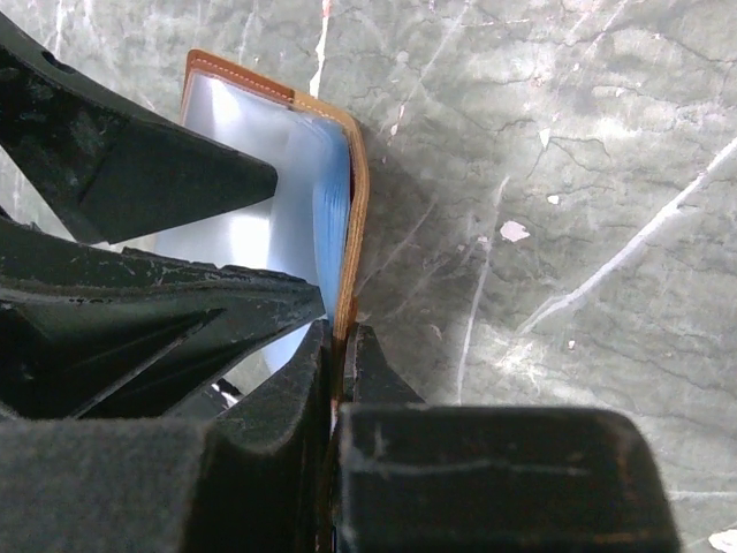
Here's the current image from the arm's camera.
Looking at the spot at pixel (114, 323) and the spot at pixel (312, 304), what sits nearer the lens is the spot at pixel (114, 323).
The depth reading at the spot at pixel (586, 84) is 12.9 cm.
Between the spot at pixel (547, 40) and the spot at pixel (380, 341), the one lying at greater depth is the spot at pixel (380, 341).
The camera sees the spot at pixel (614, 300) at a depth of 14.0 cm.
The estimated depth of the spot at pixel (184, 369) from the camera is 14.7 cm.
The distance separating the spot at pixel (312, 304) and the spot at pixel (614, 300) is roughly 8.7 cm.
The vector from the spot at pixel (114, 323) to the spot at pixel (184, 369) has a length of 3.0 cm.
